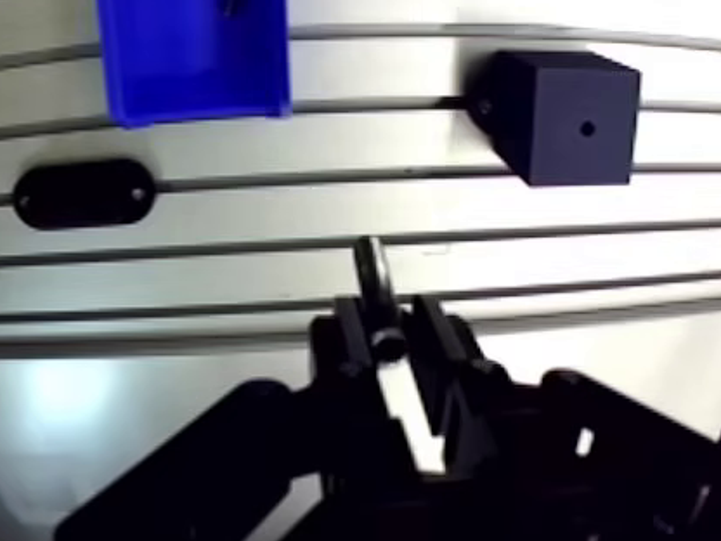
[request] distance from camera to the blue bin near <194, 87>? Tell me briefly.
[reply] Close to 39.8 centimetres.
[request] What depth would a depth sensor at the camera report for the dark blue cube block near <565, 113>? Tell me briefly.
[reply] 38.0 centimetres, roughly.
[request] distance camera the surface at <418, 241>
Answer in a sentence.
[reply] Its depth is about 48.9 centimetres.
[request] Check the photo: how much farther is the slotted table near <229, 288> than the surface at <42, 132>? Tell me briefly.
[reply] By about 6.9 centimetres.
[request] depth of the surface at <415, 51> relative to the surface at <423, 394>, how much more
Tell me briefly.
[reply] 25.8 centimetres farther.
